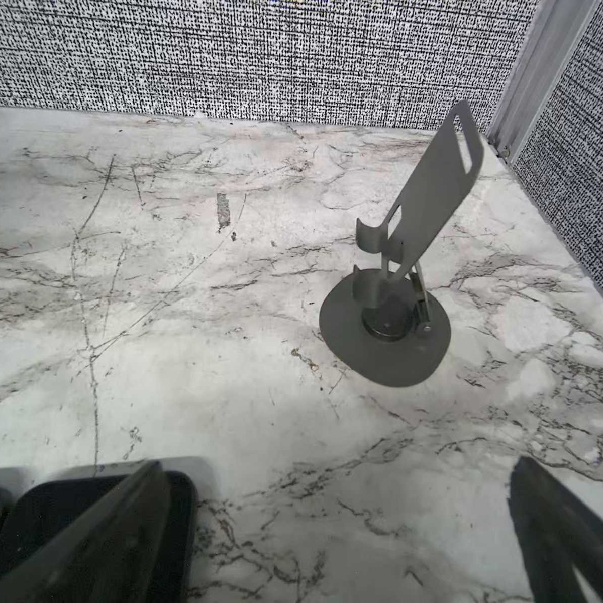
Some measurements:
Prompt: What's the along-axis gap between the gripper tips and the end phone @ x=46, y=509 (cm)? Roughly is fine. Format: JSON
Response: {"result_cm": 2}

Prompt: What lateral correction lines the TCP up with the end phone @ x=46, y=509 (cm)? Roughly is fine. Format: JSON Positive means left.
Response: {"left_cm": 11}

